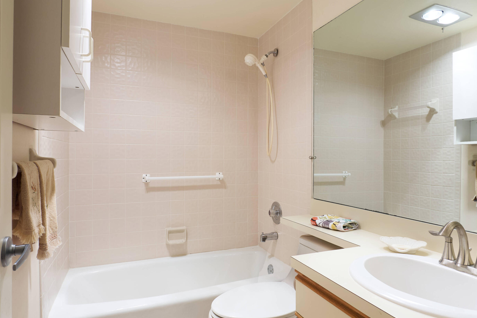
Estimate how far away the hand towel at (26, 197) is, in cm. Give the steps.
Edges: (28, 161), (28, 243)
Actual size ≈ 26.5 cm
Apparent size = 243 - 161 = 82 px
Focal length ≈ 310 px
Distance = focal length × actual size / apparent size = 310 × 26.5 / 82 = 100.2 cm
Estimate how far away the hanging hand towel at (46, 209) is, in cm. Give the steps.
Edges: (46, 159), (49, 257)
Actual size ≈ 38.3 cm
Apparent size = √((49 - 46)² + (257 - 159)²) = 98 px
Distance = focal length × actual size / apparent size = 310 × 38.3 / 98 = 121.2 cm
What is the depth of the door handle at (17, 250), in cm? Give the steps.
Edges: (24, 244), (13, 270)
Actual size ≈ 5.9 cm
Apparent size = √((24 - 13)² + (270 - 244)²) = 28 px
Distance = focal length × actual size / apparent size = 310 × 5.9 / 28 = 65.3 cm
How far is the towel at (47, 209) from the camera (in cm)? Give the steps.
Edges: (45, 159), (48, 257)
Actual size ≈ 38.4 cm
Apparent size = √((48 - 45)² + (257 - 159)²) = 98 px
Distance = focal length × actual size / apparent size = 310 × 38.4 / 98 = 121.5 cm
